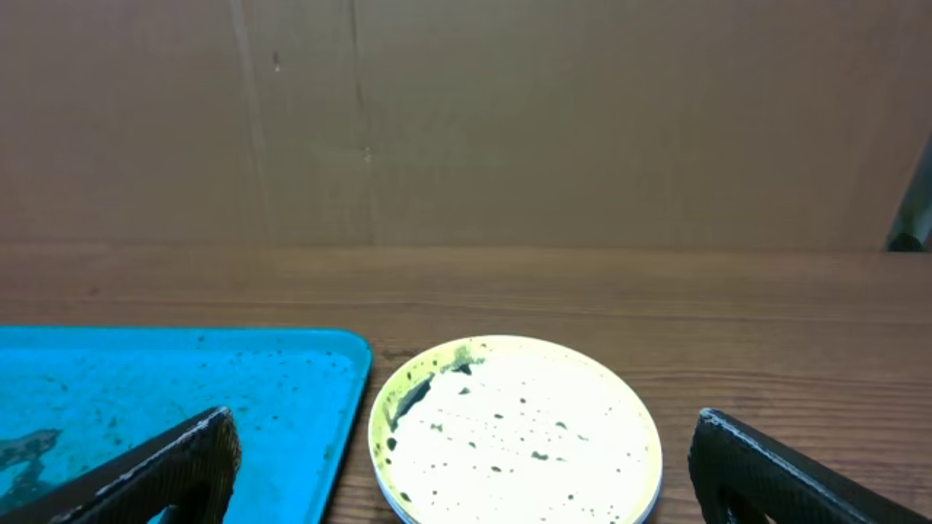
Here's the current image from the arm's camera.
Question: What distance is the plate at [519, 428] from the camera at (cm)? Just the number.
Answer: 32.2

Question: What is the lateral distance, with direction, from the gripper tips to the plate at [519, 428] (cm)? Just the number. Use signs: + is right.
Answer: +3.8

